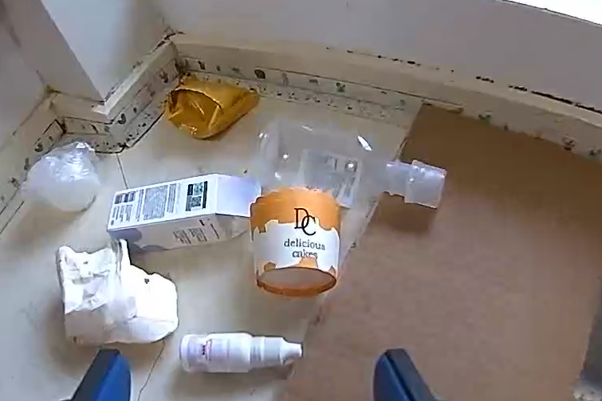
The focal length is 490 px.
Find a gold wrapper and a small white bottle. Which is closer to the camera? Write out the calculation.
Gold wrapper: at (208, 108), depth ≈ 40.4 cm
Small white bottle: at (238, 353), depth ≈ 28.7 cm
Compare the depths: 28.7 < 40.4
Closer: small white bottle
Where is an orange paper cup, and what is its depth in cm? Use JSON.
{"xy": [296, 241], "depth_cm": 28.2}
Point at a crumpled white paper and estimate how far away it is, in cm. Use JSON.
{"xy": [115, 296], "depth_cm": 30.9}
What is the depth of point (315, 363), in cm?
28.2
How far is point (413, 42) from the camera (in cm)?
33.6
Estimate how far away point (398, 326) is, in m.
0.280
